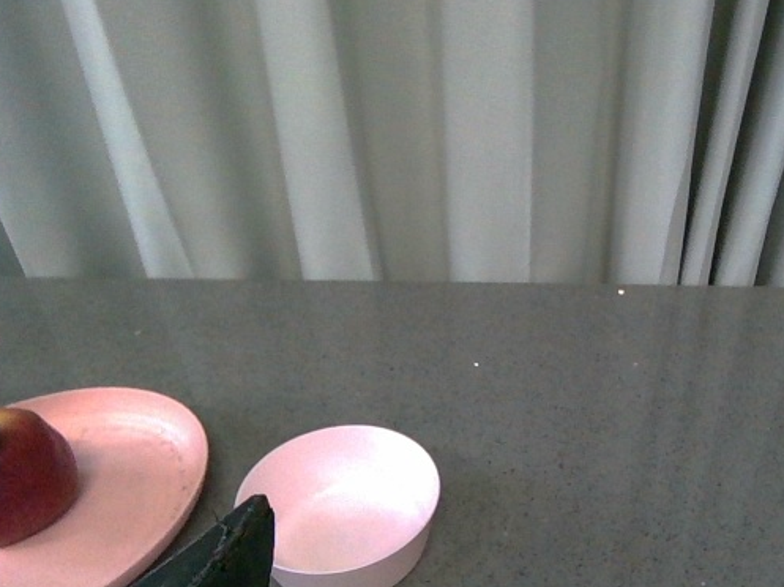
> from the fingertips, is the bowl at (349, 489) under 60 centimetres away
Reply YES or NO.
YES.
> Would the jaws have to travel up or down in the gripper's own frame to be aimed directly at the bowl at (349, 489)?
Down.
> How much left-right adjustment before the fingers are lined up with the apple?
Left: 29.3 centimetres.
